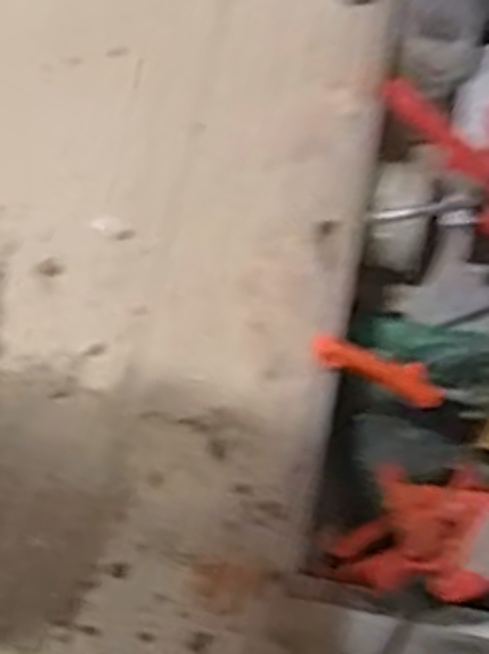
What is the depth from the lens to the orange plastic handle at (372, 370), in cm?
83.2
